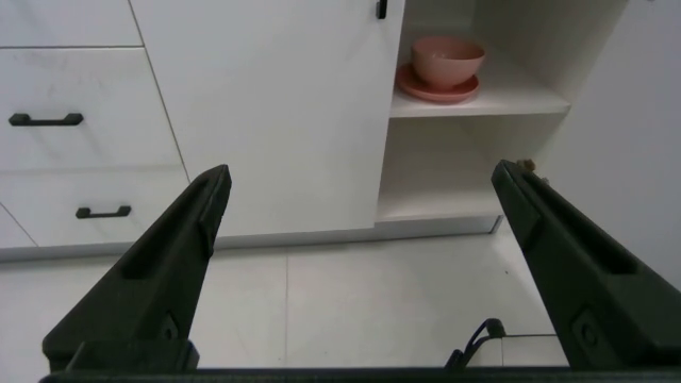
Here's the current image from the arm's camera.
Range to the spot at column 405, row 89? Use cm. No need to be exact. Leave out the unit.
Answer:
71
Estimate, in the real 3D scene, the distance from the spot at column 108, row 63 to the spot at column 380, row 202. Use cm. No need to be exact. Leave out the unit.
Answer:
61
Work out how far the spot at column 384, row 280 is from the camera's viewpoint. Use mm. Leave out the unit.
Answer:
848
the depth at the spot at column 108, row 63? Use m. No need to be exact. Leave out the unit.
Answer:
0.53
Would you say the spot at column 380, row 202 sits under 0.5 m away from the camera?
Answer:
no
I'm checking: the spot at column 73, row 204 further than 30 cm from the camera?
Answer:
yes
